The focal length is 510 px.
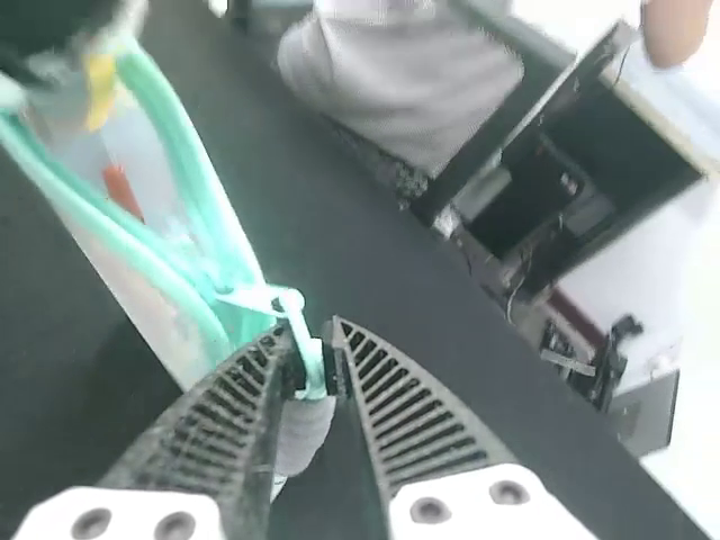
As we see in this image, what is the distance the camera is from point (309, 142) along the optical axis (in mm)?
541

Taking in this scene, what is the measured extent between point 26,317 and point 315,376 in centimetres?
24.0

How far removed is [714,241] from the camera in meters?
1.374

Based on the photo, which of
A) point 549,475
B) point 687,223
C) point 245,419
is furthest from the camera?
point 687,223

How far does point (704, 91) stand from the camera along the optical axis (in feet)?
4.307

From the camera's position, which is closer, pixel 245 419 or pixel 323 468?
pixel 245 419

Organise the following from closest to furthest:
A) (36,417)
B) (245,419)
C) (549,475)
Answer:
(245,419)
(36,417)
(549,475)

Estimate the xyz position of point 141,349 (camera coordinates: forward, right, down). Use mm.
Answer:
(316, -131, 54)

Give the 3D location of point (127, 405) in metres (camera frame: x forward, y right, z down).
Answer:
(0.295, -0.130, 0.082)

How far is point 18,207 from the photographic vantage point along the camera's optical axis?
329 mm

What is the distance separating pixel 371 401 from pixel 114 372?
246 millimetres

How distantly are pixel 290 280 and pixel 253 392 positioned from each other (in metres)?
0.309

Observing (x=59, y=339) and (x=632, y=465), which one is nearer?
(x=59, y=339)

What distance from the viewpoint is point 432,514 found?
7.9cm

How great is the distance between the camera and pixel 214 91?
515 mm

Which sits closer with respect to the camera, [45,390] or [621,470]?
[45,390]

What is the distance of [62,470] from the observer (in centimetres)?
26.4

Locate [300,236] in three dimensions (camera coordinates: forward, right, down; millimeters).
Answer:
(453, -47, -23)

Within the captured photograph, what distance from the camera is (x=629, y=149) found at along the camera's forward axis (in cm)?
136.4

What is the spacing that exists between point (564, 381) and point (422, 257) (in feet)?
0.609

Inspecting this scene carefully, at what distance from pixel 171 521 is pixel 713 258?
1641 mm

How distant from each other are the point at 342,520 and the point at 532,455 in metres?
0.193

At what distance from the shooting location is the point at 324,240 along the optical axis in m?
0.464
